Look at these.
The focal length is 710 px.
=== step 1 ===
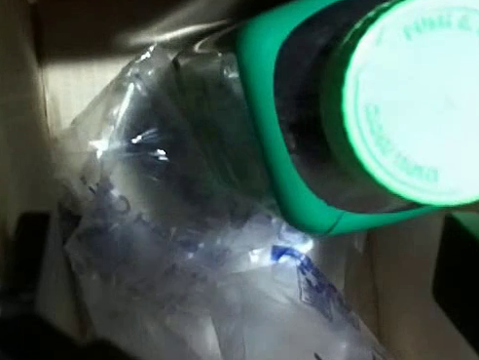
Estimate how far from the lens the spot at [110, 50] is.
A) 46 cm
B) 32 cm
B

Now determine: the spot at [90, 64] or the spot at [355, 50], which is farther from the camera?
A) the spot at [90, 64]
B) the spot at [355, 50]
A

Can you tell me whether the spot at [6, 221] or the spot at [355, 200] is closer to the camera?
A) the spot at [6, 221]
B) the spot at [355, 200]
A

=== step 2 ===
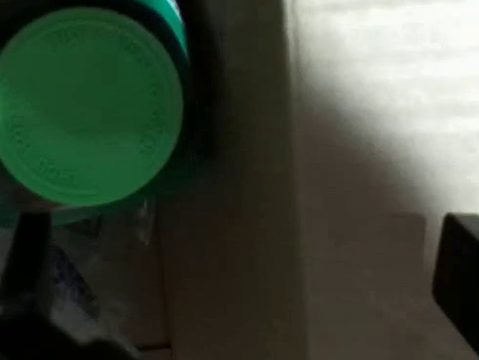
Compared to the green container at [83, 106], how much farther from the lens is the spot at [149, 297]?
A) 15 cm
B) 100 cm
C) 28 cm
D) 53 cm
A

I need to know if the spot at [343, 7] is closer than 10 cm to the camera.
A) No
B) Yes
A

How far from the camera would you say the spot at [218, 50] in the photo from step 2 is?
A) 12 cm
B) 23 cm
B

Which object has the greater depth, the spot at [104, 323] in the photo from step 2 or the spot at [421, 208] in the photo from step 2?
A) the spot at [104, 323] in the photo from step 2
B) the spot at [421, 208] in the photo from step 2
A

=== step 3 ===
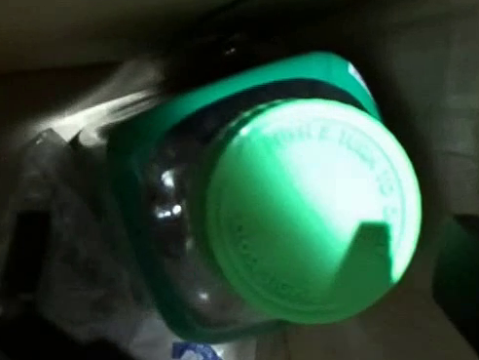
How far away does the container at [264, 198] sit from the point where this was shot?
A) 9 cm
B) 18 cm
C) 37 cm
B

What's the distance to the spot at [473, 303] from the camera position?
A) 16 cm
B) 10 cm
A

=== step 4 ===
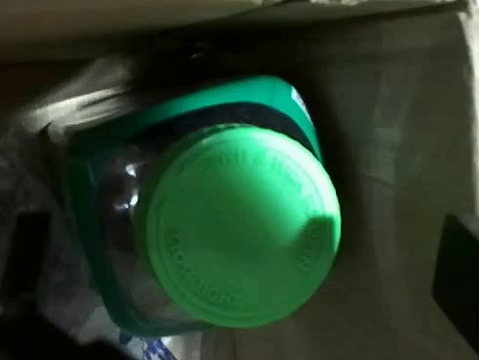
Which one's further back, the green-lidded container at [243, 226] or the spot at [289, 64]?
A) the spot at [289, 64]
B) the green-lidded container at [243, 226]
A

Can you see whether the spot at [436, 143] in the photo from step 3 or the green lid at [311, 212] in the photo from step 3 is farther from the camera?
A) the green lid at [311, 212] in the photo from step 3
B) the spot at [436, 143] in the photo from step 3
B

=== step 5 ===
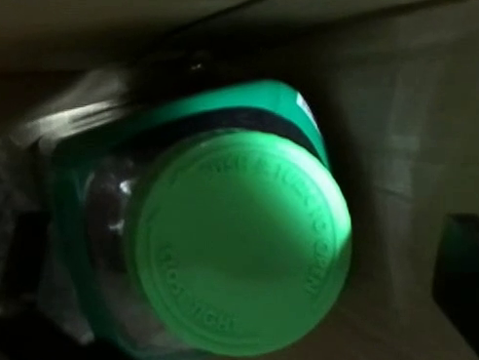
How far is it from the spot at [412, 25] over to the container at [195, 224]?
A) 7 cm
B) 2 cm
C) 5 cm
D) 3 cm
A

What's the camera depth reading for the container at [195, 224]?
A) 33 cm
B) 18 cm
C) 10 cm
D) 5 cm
B

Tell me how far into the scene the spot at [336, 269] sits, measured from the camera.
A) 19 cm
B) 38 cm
A

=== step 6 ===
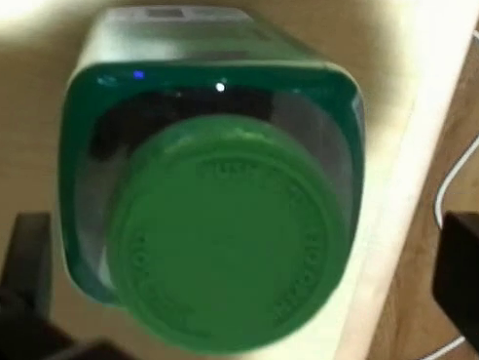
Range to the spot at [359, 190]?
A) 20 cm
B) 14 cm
A

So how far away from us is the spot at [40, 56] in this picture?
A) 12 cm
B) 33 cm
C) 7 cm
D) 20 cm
B

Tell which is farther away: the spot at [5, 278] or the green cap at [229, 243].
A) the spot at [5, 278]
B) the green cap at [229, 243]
B

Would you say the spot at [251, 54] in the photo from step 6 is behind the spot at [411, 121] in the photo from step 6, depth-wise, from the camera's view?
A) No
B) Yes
A

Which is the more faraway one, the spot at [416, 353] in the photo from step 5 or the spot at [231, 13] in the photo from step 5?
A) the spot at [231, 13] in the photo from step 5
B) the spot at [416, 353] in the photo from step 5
B

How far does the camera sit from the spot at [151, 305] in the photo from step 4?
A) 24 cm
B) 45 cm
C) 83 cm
A

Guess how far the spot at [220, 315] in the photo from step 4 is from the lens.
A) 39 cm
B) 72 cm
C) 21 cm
C

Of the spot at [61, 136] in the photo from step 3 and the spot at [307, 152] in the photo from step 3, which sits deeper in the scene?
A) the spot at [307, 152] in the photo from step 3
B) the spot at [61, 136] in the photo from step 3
B

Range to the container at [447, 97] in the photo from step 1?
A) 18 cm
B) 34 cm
A

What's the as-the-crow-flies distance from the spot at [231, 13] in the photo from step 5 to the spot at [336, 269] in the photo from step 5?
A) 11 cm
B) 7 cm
B

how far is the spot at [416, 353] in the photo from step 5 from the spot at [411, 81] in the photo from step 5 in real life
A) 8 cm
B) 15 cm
A

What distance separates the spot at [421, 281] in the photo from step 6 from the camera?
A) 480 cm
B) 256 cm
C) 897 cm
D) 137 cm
D

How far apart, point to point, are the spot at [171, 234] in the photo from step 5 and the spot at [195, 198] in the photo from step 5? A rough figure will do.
1 cm

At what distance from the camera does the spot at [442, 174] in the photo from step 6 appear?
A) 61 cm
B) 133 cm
B

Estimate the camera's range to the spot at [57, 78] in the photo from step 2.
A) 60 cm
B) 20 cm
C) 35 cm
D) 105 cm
B

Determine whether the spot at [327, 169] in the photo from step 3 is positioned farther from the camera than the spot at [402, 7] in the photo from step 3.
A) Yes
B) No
B

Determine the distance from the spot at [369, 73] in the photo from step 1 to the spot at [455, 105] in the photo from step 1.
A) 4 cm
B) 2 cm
B

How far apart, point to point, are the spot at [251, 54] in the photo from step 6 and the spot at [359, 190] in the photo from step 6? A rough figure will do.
5 cm

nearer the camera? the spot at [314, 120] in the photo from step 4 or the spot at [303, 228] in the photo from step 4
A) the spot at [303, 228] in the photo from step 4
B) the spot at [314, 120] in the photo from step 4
A

